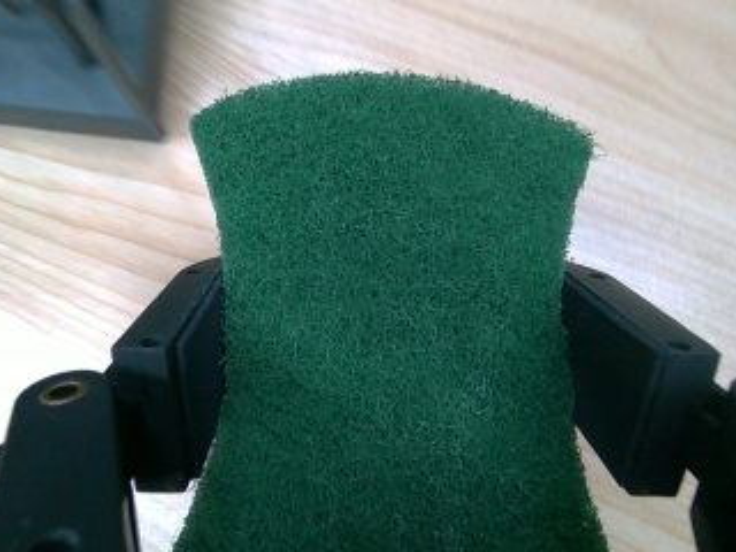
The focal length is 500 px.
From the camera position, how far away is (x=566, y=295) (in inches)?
3.46

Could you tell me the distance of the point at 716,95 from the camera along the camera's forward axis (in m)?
0.170

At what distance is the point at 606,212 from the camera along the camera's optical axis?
0.529 feet

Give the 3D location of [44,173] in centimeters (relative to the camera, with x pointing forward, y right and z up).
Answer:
(15.7, -10.4, 3.3)

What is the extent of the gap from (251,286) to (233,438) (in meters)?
0.024

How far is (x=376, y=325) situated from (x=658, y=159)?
0.446 feet

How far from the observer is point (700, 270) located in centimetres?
15.9

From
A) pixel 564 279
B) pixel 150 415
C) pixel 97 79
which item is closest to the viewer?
pixel 150 415

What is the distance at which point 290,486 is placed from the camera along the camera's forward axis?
7.4 centimetres

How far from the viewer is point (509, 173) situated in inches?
3.25

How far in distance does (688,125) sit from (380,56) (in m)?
0.105

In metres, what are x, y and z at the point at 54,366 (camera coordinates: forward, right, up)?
(0.144, -0.093, -0.027)

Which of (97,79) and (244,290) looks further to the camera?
(97,79)

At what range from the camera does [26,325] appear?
146 millimetres

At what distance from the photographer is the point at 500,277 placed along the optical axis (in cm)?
8.1

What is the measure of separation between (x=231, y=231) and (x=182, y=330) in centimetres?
2.0

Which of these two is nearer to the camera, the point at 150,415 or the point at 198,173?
the point at 150,415

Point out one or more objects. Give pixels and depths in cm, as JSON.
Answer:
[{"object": "green scouring sponge", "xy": [392, 286], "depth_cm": 7.8}]
